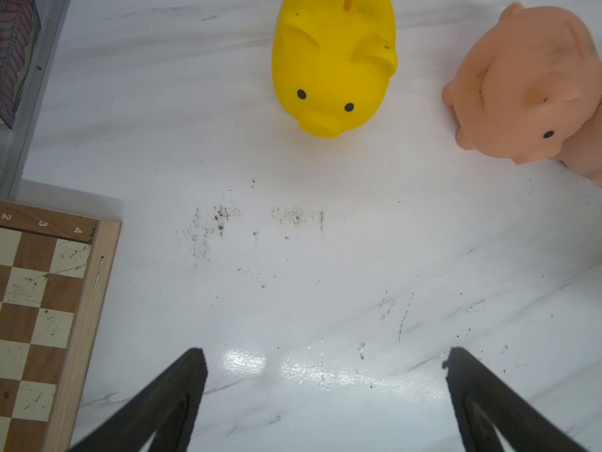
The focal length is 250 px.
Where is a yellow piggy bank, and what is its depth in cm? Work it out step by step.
Position in the image: (333, 66)
Endpoints: (271, 69), (396, 69)
Span in the image = 396 - 271 = 125 px
Real span ≈ 8.9 cm
Distance from the camera = focal length * real span / span in the image = 250 * 8.9 / 125 = 17.8 cm
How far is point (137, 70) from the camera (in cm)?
23.9
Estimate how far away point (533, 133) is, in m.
0.20
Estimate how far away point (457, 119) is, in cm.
28.0
